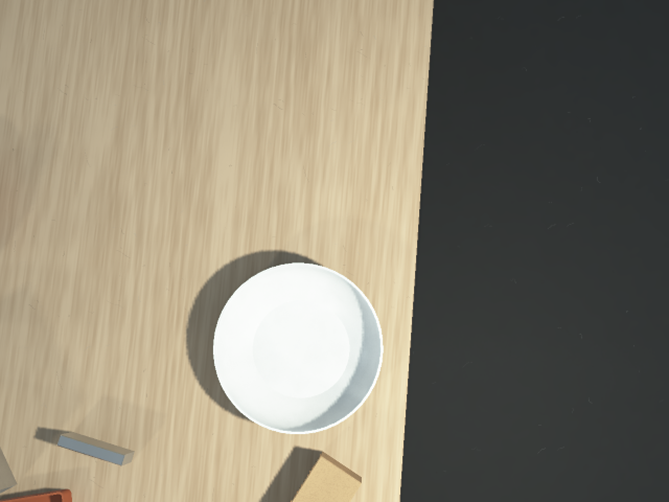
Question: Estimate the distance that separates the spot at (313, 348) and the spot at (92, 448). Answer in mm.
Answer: 201

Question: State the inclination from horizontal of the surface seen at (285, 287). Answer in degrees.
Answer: 38

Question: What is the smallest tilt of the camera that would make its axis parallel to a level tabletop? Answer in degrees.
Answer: 82

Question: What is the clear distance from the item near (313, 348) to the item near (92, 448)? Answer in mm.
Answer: 98

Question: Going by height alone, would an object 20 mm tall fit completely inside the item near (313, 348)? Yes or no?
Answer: yes

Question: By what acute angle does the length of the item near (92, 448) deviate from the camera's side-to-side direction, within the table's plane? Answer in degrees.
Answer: 17

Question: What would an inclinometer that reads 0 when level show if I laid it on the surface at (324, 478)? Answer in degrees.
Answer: 0

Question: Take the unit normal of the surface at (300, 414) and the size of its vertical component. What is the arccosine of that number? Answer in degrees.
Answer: 40

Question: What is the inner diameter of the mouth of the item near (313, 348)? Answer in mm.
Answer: 137

